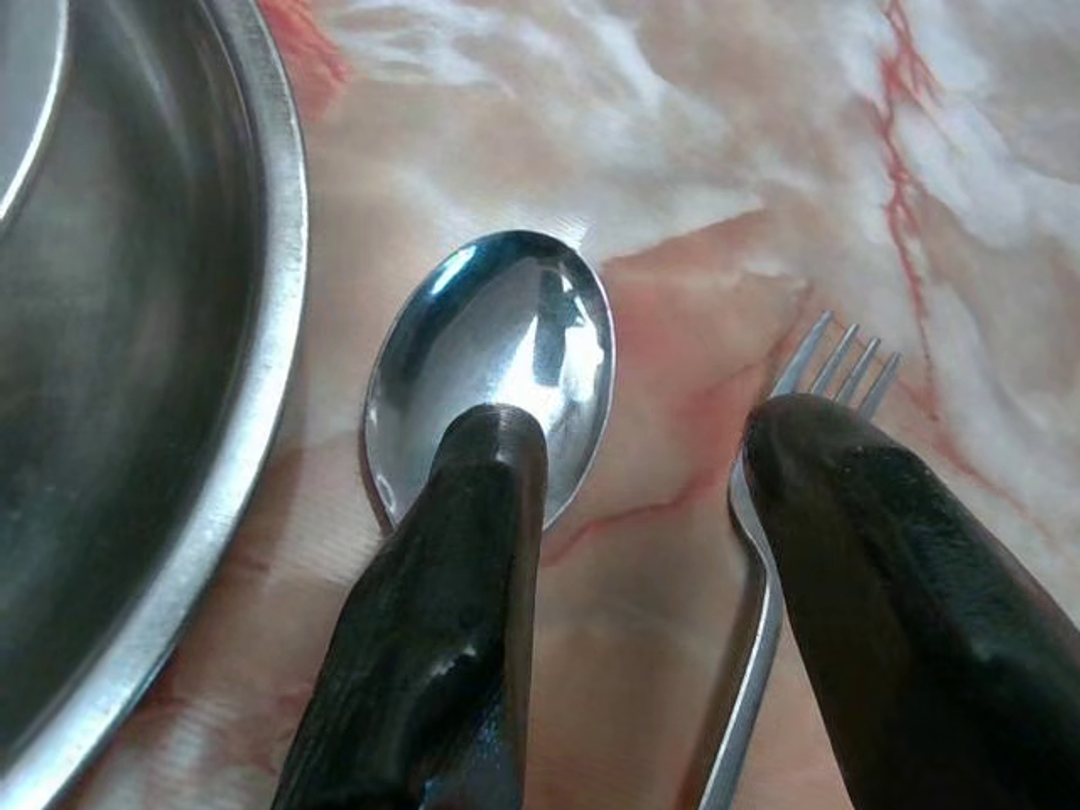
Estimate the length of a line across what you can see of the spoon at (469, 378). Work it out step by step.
Real span: about 5.0 cm
Endpoints: (370, 378), (613, 378)
Apparent span = 613 - 370 = 243 px
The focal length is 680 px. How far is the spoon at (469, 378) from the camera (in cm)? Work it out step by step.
Distance = focal length * real span / apparent span = 680 * 5.0 / 243 = 14.0 cm
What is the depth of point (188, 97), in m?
0.101
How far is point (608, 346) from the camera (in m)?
0.143
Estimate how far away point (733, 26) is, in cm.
19.7
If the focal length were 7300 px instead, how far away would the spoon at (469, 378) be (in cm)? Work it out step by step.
Distance = focal length * real span / apparent span = 7300 * 5.0 / 243 = 150.2 cm
